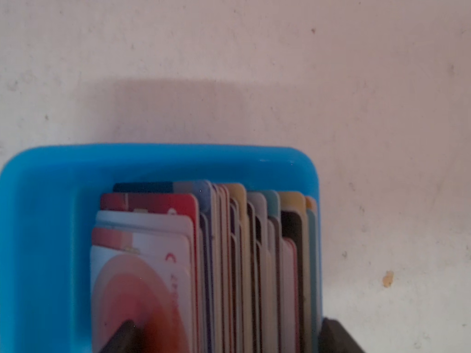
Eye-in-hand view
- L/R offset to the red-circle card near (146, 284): Left: 21 mm
